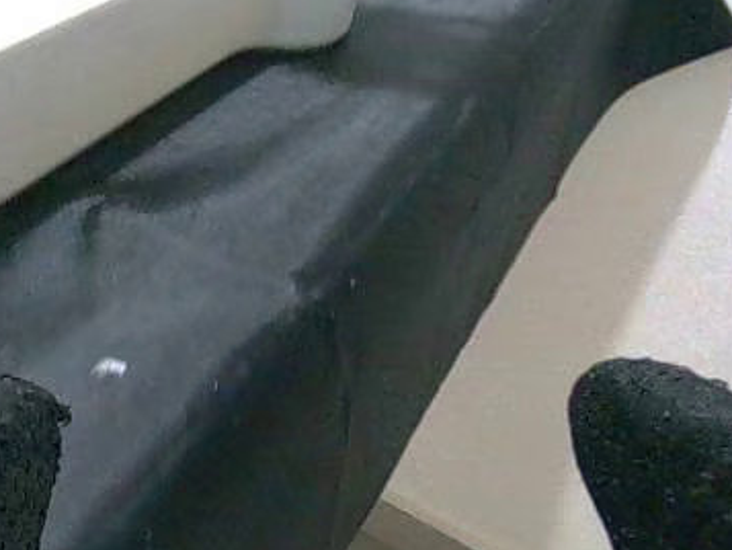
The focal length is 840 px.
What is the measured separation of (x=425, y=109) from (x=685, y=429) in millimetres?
179

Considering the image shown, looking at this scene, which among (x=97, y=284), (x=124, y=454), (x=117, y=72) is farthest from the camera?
(x=117, y=72)

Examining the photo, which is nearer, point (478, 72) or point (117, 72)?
point (117, 72)

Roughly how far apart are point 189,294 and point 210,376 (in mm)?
23

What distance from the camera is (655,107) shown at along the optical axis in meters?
0.586

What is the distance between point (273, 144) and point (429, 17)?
112mm

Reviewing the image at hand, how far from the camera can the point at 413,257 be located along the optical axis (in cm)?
22.0

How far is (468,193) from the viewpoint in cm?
26.1

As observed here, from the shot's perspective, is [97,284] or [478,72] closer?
[97,284]

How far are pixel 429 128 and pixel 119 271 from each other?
11.0 centimetres

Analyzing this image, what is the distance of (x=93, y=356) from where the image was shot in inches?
5.78

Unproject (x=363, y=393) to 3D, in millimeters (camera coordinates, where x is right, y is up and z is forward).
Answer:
(-1, -28, 199)

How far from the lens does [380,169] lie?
8.59 inches

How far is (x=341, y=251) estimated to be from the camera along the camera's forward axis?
18.8 cm

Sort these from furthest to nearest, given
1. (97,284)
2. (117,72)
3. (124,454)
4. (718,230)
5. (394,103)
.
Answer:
(718,230), (394,103), (117,72), (97,284), (124,454)

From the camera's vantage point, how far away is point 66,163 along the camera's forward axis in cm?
19.2

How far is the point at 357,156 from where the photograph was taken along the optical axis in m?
0.220

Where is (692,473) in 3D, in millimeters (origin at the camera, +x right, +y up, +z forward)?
(30, -19, 81)

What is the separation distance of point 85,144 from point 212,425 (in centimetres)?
8.9

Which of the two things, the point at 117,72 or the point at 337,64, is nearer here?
the point at 117,72

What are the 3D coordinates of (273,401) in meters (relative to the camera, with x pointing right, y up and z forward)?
(-0.018, -0.024, 0.159)

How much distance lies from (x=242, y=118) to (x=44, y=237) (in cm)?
7.3

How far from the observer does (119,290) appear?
0.162m
